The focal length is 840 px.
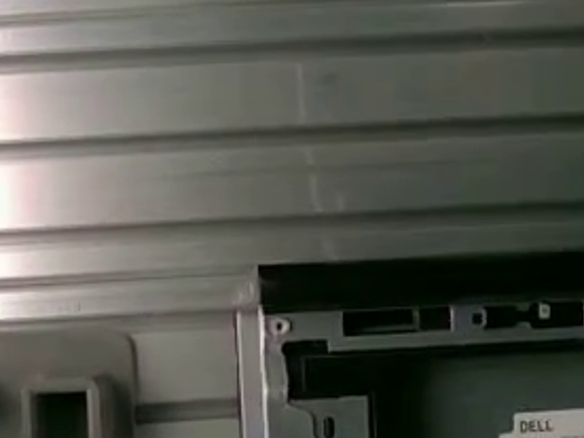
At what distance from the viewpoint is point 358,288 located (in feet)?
0.669

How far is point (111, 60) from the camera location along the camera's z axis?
14.77 inches

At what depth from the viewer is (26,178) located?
1.197ft

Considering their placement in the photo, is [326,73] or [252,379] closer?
[252,379]

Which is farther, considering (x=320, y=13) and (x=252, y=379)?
(x=320, y=13)

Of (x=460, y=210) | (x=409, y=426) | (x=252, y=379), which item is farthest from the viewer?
(x=460, y=210)

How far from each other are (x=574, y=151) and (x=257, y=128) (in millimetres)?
144

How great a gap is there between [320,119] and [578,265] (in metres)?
0.190

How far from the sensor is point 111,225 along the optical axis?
366mm

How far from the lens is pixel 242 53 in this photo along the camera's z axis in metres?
0.382

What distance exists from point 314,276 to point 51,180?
0.658 ft

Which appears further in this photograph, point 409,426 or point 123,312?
point 123,312

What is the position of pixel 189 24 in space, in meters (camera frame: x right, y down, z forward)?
(-0.046, -0.086, 0.381)

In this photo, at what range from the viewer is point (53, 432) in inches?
13.01

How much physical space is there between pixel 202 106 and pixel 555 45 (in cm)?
16.3

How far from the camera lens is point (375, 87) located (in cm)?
38.6

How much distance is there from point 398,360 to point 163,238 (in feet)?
0.592

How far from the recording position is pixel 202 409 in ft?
1.183

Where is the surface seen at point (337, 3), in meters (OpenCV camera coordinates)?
(0.020, -0.096, 0.389)

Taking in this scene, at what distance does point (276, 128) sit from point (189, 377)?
0.385ft

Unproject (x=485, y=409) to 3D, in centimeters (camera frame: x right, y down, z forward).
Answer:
(4.9, 4.9, 21.5)

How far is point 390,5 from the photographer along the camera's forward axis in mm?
391

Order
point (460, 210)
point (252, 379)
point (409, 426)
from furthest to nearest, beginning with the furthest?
1. point (460, 210)
2. point (252, 379)
3. point (409, 426)
